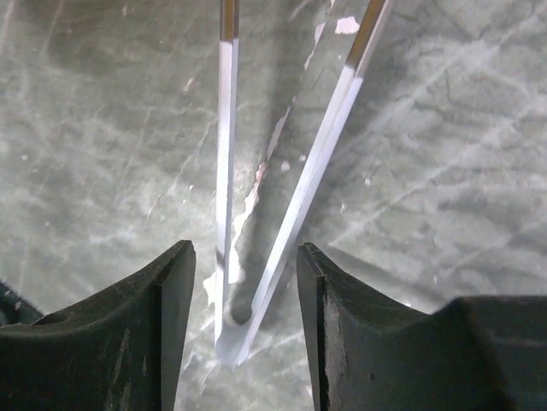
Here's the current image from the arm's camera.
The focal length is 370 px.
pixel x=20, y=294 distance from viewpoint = 27.6 cm
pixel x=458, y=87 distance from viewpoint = 13.2 cm
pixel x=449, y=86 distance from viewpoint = 13.3 cm
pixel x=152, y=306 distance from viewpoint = 9.4 cm
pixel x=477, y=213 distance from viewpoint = 14.2 cm
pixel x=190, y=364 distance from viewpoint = 22.6 cm
